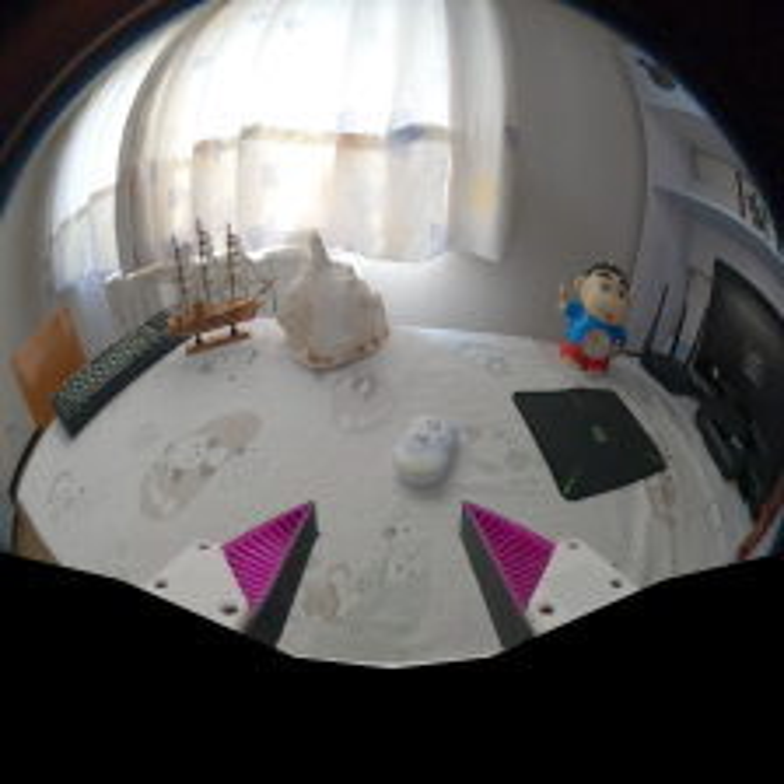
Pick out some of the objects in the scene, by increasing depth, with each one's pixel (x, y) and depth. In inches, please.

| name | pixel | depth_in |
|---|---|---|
| white computer mouse | [425, 453] | 12.3 |
| black mouse pad | [593, 446] | 14.4 |
| large white seashell | [330, 316] | 17.2 |
| cartoon boy figurine | [596, 337] | 19.2 |
| wooden model ship | [229, 302] | 19.2 |

